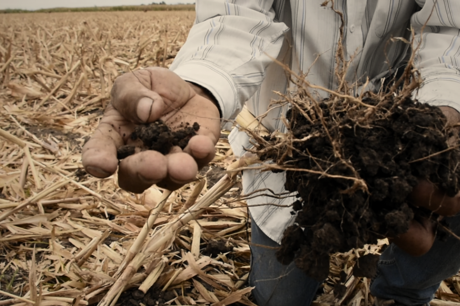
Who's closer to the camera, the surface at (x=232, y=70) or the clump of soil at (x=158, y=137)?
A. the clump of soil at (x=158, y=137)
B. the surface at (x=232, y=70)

A. the clump of soil at (x=158, y=137)

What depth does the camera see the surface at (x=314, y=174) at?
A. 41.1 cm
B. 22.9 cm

A. 41.1 cm

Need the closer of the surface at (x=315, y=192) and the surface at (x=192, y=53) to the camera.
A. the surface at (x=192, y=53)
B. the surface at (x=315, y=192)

B. the surface at (x=315, y=192)

